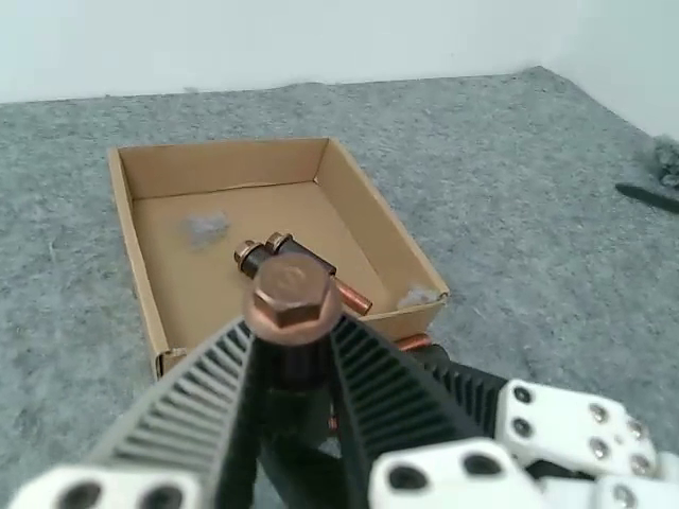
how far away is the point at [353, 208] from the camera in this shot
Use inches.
approx. 13.0 inches

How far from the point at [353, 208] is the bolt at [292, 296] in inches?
approx. 9.5 inches

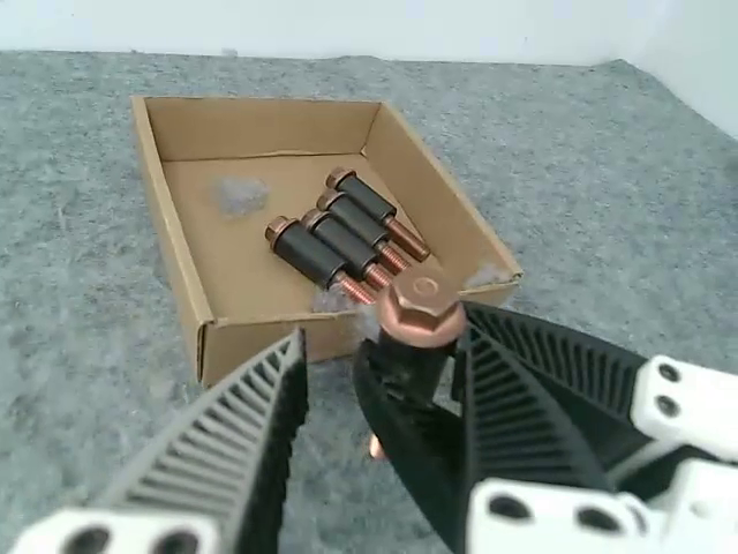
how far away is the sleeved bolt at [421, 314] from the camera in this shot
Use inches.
approx. 4.2 inches

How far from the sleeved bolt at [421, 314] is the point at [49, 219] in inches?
approx. 8.5 inches

